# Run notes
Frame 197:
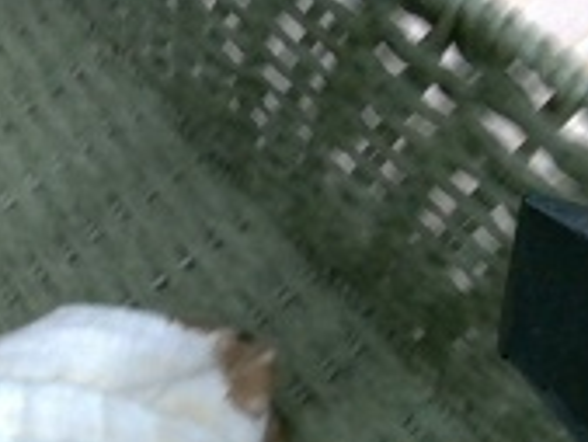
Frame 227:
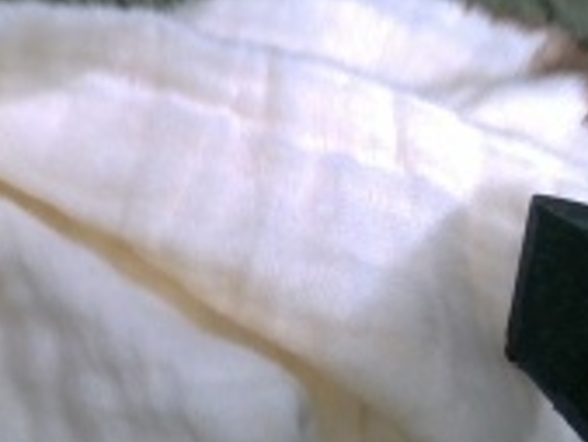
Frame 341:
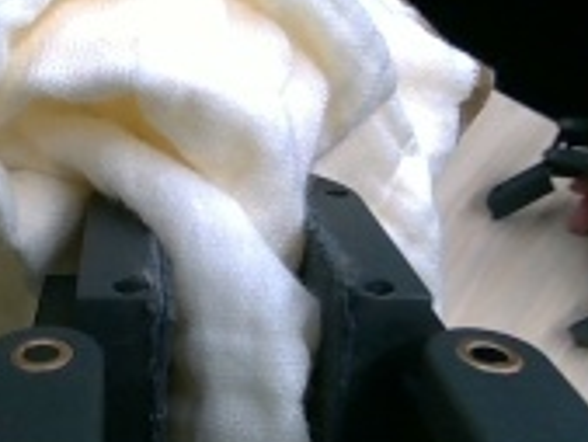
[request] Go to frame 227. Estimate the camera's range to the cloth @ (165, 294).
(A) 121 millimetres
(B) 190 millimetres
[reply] (A)
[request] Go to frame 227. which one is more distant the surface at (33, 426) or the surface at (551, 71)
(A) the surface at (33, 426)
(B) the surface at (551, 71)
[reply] (B)
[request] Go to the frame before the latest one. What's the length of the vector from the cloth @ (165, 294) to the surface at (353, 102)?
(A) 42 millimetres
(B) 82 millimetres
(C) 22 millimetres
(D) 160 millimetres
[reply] (A)
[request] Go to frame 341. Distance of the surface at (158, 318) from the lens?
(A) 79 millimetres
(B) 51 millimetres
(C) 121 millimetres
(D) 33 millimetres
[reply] (A)
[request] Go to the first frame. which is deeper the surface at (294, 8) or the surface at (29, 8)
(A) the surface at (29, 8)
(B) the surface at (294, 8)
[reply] (A)
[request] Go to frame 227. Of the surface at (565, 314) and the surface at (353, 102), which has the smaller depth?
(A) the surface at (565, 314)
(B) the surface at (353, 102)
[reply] (A)
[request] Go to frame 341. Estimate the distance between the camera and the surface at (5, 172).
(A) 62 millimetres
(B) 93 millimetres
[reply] (B)
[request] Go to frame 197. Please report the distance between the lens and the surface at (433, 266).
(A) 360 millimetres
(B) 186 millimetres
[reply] (B)
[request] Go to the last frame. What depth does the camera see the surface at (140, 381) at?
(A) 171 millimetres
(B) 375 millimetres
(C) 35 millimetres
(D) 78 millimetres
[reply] (D)
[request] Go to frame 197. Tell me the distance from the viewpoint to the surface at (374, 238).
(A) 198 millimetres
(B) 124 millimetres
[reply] (A)
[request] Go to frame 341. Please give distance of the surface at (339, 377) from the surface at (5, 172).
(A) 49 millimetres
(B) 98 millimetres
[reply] (A)
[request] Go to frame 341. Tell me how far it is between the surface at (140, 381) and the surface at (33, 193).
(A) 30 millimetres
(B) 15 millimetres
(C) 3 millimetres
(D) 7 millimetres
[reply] (A)
